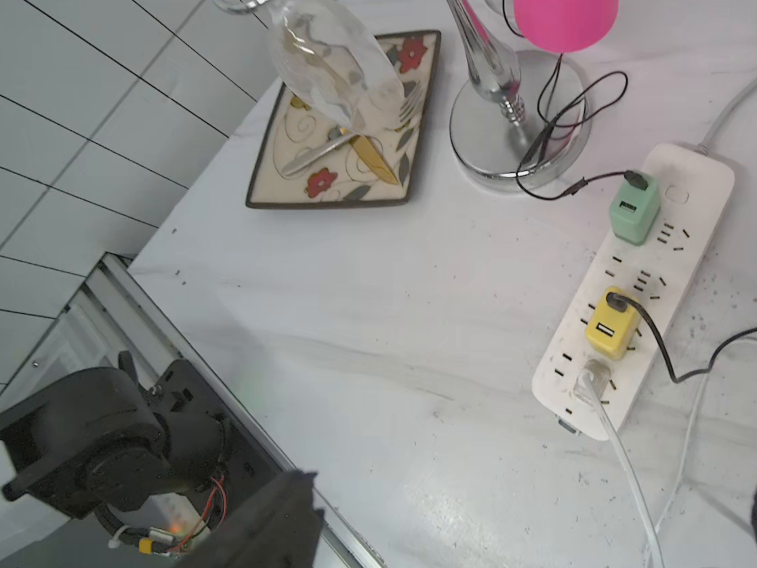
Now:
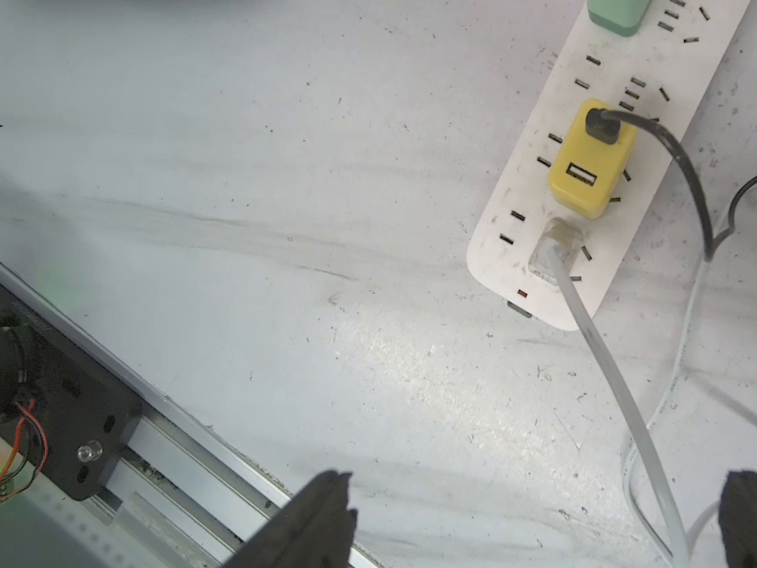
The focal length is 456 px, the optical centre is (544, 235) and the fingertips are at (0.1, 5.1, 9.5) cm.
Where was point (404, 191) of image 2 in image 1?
[491, 338]
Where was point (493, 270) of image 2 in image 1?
[549, 394]
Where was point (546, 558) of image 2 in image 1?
out of view
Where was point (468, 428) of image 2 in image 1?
[526, 521]
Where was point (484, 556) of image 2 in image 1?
out of view
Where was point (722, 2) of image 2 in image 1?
[697, 227]
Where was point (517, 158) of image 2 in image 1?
[568, 319]
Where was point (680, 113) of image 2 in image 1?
[673, 294]
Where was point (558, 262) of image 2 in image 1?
[593, 389]
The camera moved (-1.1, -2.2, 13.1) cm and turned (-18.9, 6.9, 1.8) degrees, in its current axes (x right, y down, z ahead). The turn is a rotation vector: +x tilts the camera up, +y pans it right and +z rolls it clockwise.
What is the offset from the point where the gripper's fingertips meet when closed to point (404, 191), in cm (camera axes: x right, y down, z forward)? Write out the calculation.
In image 1: (491, 338)
Lens distortion: small
Corrected for the turn = (491, 338) rotated by (18.9, -6.9, -1.8) degrees = (436, 189)
Shift in x = 436 - 404 = 32 px
Pixels from centre = 436 - 544 = -108 px
Depth = (focal length * move right - pixels from centre * move ahead) / shift = (456 * (-1.1) - (-108) * 13.1) / 32 = (-501.6 - (-1414.8)) / 32 = 913.2 / 32 = 28.5 cm
Right of the camera = (x - centre x) * depth / focal length = (404 - 544) * 28.5 / 456 = -8.8 cm
Down from the camera = (y - centre y) * depth / focal length = (191 - 235) * 28.5 / 456 = -2.8 cm
Offset = (right, down, depth) - fingertips = (-8.8, -2.8, 28.5) - (0.1, 5.1, 9.5) = (-8.9, -7.9, 19.0) cm
Is that point where the fingertips would close? no
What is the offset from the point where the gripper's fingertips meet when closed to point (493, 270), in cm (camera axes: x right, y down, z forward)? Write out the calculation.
In image 1: (549, 394)
Lens distortion: small, but non-square pixels can throw off triangulation
Depth by eye: about 24.5 cm
Right of the camera: about -2.7 cm
Down from the camera: about 1.7 cm
Offset = (right, down, depth) - fingertips = (-2.7, 1.7, 24.5) - (0.1, 5.1, 9.5) = (-2.8, -3.4, 15.0) cm
Is that point where the fingertips would close? no
